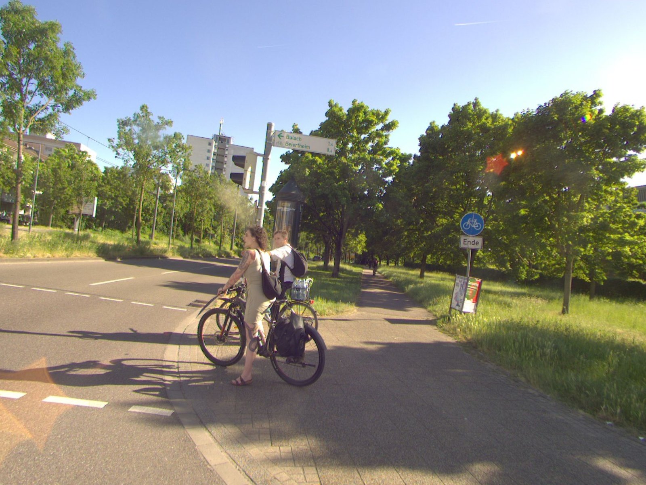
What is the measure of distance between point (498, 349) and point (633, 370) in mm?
1994

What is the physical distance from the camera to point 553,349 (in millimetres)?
6914

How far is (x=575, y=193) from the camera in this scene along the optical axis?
15555mm

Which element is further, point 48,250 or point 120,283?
point 48,250

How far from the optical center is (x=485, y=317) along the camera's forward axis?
990 cm

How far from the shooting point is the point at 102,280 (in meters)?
11.9

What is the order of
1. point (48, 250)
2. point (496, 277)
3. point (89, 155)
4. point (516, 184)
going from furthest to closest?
point (89, 155) > point (496, 277) > point (516, 184) > point (48, 250)

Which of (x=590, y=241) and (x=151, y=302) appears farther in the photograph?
(x=590, y=241)

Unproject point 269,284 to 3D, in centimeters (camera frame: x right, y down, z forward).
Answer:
(-60, 45, 442)

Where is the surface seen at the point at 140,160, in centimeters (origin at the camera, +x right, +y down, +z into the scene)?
(-1083, -469, 2388)

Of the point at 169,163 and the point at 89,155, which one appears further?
the point at 89,155

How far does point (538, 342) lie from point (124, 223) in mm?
74749

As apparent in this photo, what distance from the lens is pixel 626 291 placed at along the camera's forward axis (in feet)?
118

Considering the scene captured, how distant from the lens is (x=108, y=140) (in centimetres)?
2296

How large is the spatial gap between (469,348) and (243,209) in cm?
4830

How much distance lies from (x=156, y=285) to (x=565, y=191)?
53.5 feet

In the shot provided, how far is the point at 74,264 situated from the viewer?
49.8 ft

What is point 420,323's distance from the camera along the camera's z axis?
9.90 m

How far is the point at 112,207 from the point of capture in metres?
64.2

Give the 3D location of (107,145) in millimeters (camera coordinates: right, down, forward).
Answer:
(-11676, -5036, 21798)

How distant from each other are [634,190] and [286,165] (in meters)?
24.8

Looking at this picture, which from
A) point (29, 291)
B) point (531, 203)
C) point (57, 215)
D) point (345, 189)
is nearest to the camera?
point (29, 291)

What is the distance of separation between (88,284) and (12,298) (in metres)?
3.16
